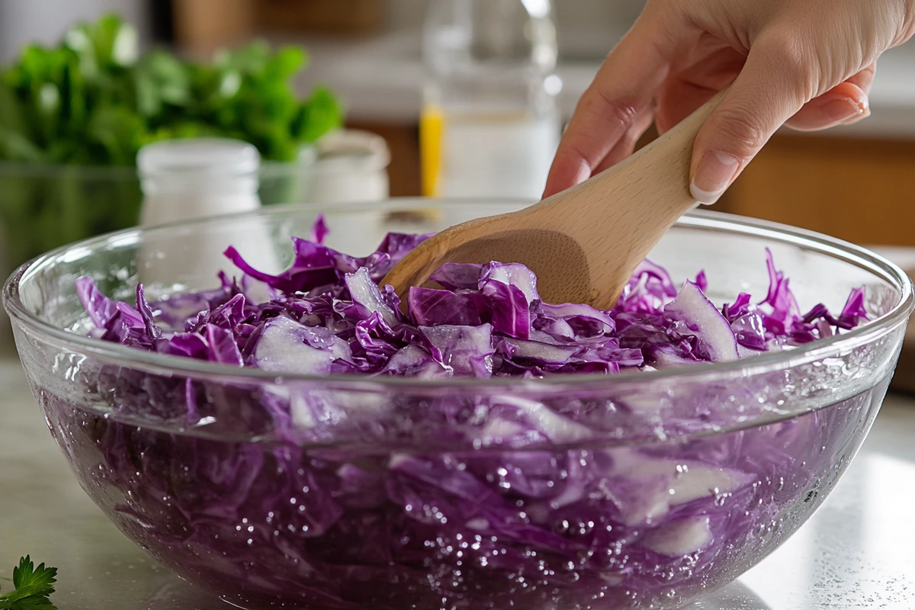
how wide the salt shaker @ (196, 198) is in inches? Digits only. Answer: 2.2
The white jar lid @ (197, 157) length in inches? Digits only. Answer: 2.3
